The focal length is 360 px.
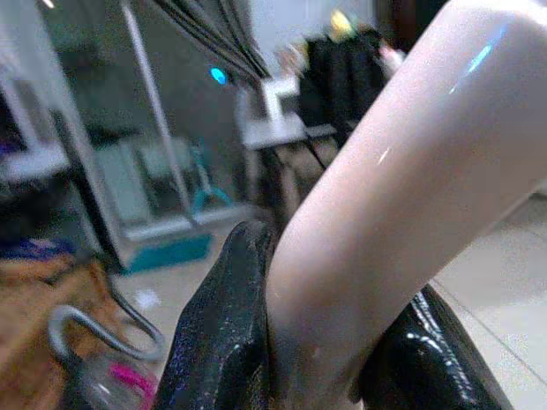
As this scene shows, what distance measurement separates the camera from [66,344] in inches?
34.68

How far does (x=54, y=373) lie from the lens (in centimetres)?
90.9

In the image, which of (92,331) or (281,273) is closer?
(281,273)

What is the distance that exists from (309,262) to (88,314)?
3.903ft

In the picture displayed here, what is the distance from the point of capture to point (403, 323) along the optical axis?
0.059 meters

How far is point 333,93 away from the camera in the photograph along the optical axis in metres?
0.957

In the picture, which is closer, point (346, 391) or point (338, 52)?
point (346, 391)

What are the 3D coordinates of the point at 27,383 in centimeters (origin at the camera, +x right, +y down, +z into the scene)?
(-59.2, 43.2, 87.0)

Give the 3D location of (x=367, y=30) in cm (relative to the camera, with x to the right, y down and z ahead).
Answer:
(25.3, -47.1, 96.0)

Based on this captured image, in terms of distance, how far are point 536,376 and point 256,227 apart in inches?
42.65

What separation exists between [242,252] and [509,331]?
1.159 meters

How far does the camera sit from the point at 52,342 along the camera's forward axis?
0.861 metres

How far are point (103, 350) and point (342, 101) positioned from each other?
947mm

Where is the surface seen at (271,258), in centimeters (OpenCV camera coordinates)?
(0.0, 1.1, 7.0)

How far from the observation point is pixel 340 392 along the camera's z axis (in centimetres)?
6.8

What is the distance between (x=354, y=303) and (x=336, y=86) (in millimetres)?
965

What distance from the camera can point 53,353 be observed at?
86.7 centimetres

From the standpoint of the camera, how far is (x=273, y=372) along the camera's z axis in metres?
0.066

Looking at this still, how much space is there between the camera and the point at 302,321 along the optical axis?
0.199ft

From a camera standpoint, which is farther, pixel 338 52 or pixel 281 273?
pixel 338 52

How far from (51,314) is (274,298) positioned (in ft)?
3.372
